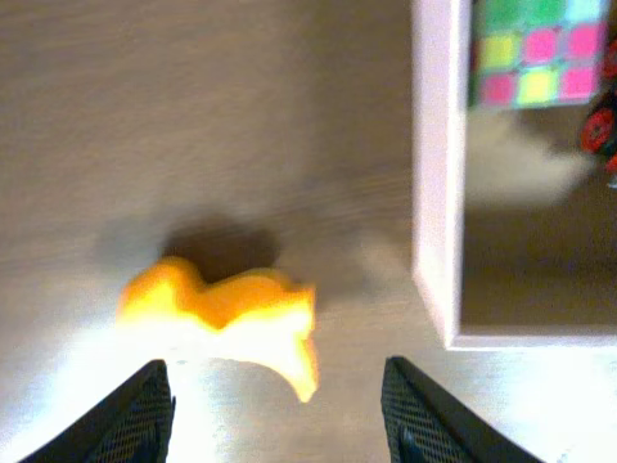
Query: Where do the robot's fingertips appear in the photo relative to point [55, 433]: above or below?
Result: The robot's fingertips appear above point [55, 433] in the photo.
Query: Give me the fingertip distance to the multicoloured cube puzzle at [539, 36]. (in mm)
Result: The gap is 220 mm.
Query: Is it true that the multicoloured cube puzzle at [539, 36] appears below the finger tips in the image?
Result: No.
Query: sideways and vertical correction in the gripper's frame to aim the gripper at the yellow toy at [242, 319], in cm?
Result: Move 2.7 cm left and 10.4 cm down.
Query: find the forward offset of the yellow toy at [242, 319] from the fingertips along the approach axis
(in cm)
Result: The yellow toy at [242, 319]: 15.6 cm.
